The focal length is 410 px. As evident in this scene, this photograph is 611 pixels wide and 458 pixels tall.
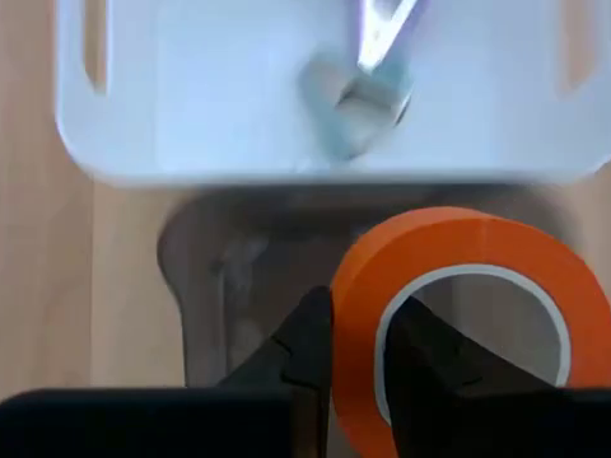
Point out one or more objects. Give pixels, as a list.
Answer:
- orange tape roll [470,312]

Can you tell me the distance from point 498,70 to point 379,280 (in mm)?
189

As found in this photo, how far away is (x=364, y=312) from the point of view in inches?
3.36

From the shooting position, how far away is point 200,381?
20.4 cm

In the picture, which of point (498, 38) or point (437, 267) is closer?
point (437, 267)

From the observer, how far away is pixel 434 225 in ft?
0.276

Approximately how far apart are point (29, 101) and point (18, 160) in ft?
0.103

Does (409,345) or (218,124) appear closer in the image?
(409,345)

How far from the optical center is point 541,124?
8.68 inches

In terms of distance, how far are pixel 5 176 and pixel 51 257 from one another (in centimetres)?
4.7

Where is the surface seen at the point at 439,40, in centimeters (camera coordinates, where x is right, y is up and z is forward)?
(7.3, 10.2, 22.1)

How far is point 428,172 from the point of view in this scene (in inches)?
8.36

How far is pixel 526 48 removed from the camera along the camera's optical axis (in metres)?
0.223

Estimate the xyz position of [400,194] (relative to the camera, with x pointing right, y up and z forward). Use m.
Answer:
(0.050, 0.018, 0.216)

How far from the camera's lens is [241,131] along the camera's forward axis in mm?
211

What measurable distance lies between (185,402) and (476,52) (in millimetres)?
240

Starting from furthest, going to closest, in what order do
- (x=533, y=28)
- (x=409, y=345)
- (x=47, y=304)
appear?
(x=533, y=28), (x=47, y=304), (x=409, y=345)

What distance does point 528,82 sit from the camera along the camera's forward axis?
22.2 cm
